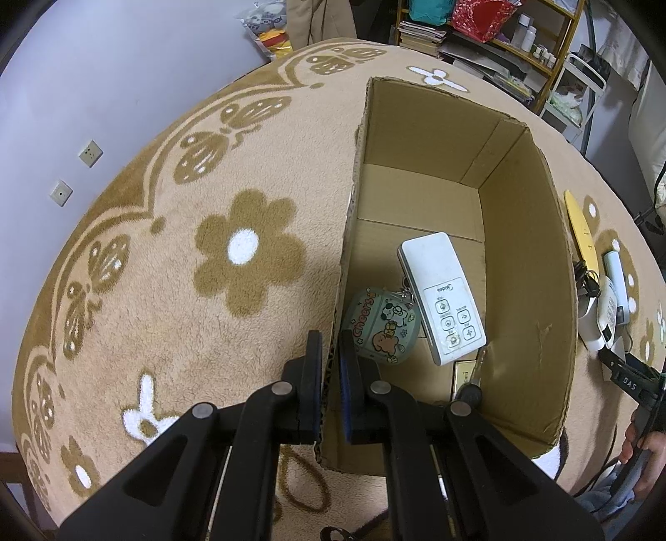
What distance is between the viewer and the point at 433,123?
0.178 metres

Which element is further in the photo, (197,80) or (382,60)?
(197,80)

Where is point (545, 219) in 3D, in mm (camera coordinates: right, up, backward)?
(157, 38, -134)

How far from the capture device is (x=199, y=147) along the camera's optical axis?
289 mm

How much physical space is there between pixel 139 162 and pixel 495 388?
1.740 feet

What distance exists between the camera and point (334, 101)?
297 mm

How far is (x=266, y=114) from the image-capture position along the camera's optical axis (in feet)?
0.985

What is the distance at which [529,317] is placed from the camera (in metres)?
0.144

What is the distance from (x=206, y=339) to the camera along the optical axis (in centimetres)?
20.2

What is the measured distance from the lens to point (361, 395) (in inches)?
3.03

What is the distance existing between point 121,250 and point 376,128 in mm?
315

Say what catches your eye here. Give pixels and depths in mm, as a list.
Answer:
- flower-patterned carpet (166, 249): 232 mm

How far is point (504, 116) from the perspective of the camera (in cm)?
14.4

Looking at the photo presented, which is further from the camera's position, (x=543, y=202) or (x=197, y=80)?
(x=197, y=80)

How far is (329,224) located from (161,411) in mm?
243

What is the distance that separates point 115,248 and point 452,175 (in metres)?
0.406

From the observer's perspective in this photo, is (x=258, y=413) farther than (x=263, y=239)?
No

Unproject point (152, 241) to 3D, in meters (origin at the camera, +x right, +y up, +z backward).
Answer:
(-0.199, 0.035, -0.237)
